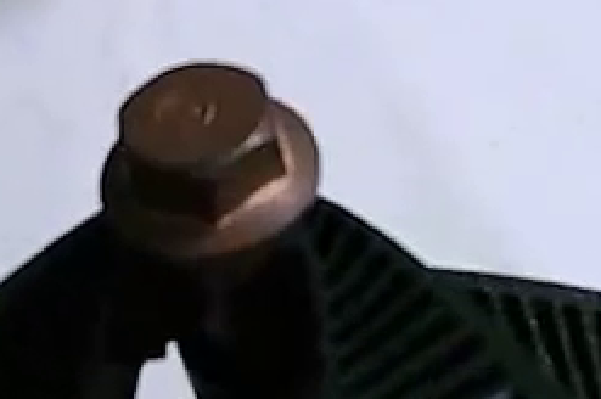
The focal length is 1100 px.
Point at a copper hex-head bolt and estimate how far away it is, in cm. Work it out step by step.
Pixel: (212, 161)
Opposite edges: (132, 96), (273, 237)
Apparent size = √((273 - 132)² + (237 - 96)²) = 199 px
Actual size ≈ 2.1 cm
Depth = focal length · actual size / apparent size = 1100 · 2.1 / 199 = 11.6 cm
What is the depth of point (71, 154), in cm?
31.3
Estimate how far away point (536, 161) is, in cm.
35.4
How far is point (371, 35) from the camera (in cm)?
35.6
